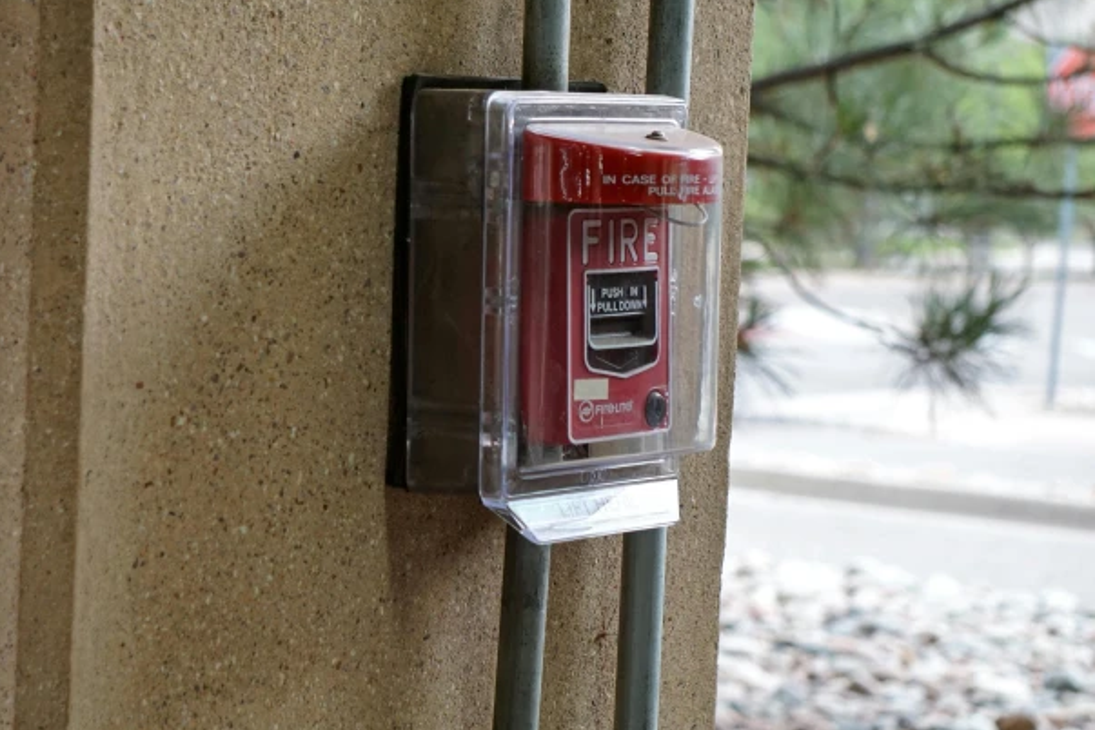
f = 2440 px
> Planning a pinch grasp: is the red fire alarm pull station at (x=554, y=305) narrower than the 0.28 m finger gap? Return a boolean.
True
